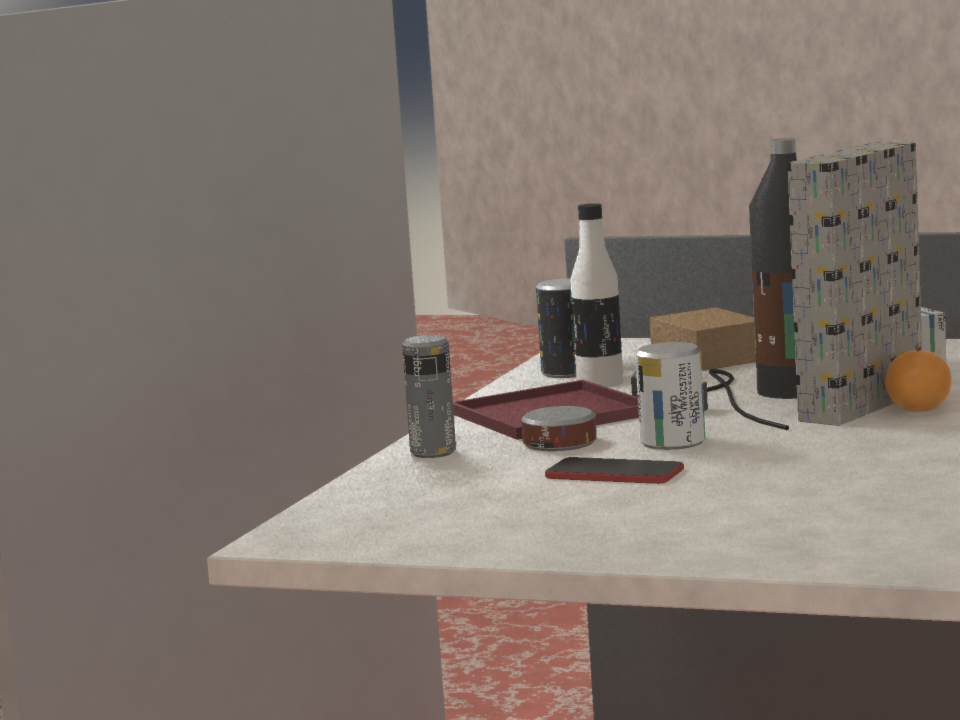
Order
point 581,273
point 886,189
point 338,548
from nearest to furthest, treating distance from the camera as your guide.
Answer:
point 338,548, point 886,189, point 581,273

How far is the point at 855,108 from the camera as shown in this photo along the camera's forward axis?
5.93m

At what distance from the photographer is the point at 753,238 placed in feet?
9.01

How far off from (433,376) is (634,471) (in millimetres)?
275

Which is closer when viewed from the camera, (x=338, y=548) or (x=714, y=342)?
(x=338, y=548)

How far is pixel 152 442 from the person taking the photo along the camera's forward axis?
8.549ft

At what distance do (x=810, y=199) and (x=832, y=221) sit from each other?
0.118 ft

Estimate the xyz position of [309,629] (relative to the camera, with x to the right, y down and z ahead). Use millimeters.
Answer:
(-226, 357, 3001)

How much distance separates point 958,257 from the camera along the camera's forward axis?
10.100ft

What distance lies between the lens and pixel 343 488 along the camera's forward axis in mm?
2471

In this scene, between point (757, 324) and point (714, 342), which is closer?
point (757, 324)

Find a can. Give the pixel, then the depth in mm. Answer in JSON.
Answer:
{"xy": [559, 428], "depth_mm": 2563}

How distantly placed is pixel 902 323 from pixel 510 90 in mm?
4710

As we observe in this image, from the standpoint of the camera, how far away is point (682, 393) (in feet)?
8.29

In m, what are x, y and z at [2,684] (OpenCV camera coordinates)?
(-0.495, 0.336, 2.348)

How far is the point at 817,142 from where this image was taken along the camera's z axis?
6.08m

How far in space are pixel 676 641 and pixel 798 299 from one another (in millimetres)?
889

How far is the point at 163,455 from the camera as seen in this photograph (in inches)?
103.54
